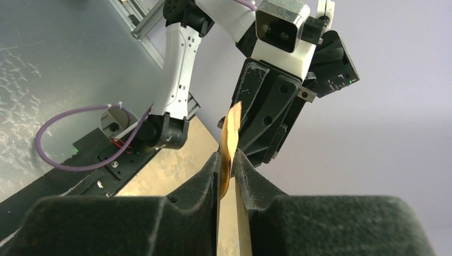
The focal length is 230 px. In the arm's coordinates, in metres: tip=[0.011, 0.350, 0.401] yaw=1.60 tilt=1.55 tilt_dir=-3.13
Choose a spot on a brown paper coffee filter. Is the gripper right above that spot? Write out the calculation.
Brown paper coffee filter: pixel (231, 125)
Going straight down, the gripper lands at: (44, 242)
Gap right in the picture ≈ -0.013 m, after correcting for the viewing angle (in raw pixels, the point is right of the landing spot)
Gap up in the picture ≈ 0.009 m
Picture right, in the arm's axes = (cos(yaw), sin(yaw)) = (cos(1.60), sin(1.60)) = (-0.029, 1.000)
Picture up, in the arm's axes = (-sin(yaw), cos(yaw)) = (-1.000, -0.029)
Move = gap right · picture right + gap up · picture up = -0.013 · (-0.029, 1.000) + 0.009 · (-1.000, -0.029) = (-0.009, -0.013) m
New position = tip + move = (0.011, 0.350) + (-0.009, -0.013) = (0.002, 0.337) m
Distance to move = √((-0.009)² + (-0.013)²) = 0.016 m
Lined up (within 0.02 m)? 0.016 < 0.02, so yes
